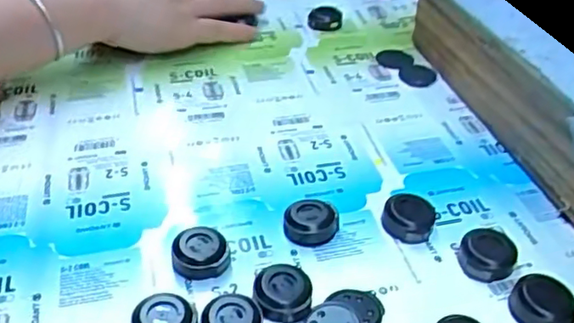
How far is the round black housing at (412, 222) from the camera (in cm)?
36.3
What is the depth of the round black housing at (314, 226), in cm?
35.3
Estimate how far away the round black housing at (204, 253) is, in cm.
33.3
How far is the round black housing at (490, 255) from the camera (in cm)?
33.8
